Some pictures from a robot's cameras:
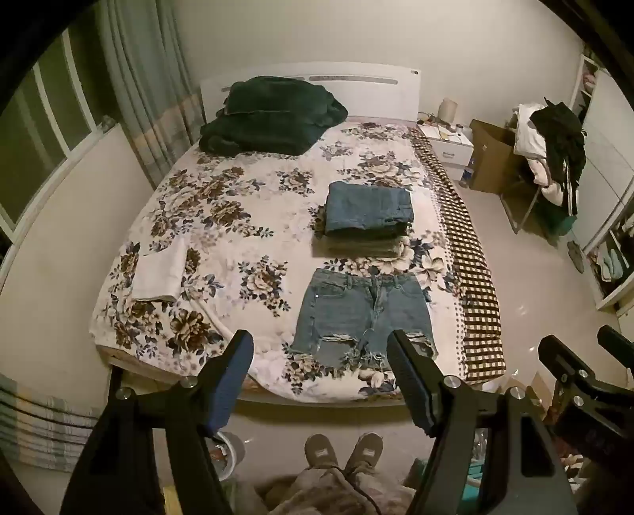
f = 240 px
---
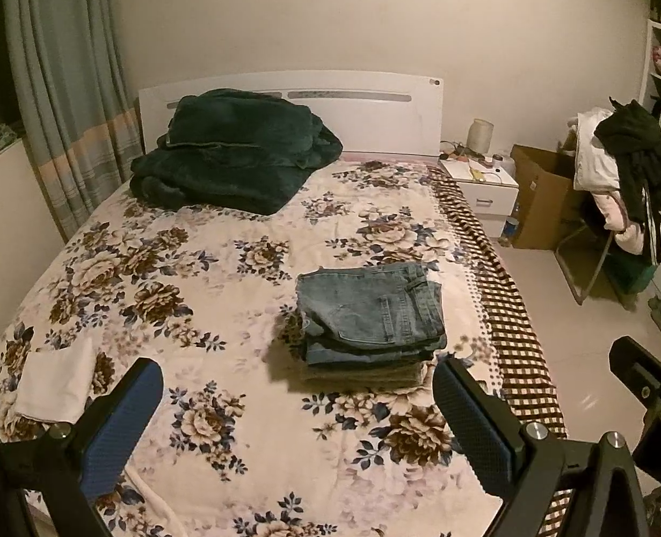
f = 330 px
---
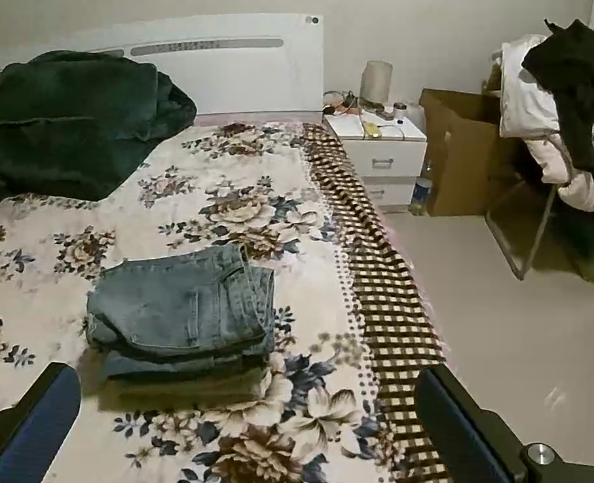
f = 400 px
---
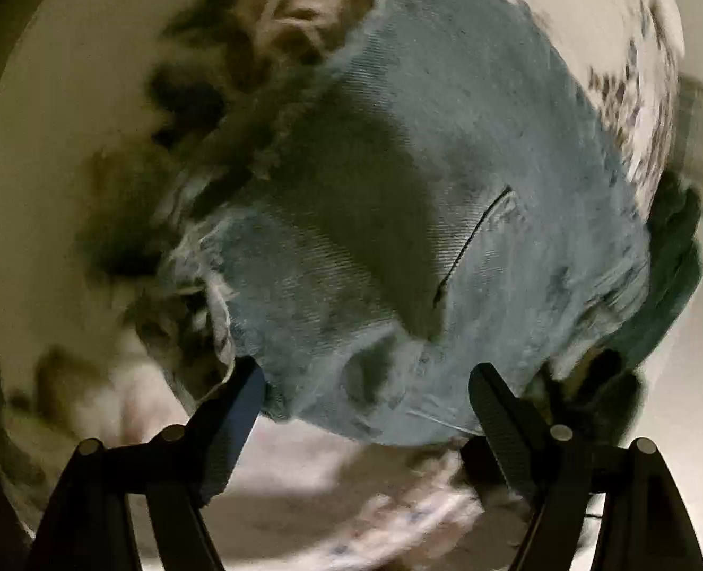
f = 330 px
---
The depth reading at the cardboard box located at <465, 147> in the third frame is 189.0 centimetres.
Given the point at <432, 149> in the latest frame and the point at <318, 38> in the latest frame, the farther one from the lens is the point at <432, 149> in the latest frame.
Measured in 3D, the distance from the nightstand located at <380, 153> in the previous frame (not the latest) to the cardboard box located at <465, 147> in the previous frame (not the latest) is 47.2 centimetres.
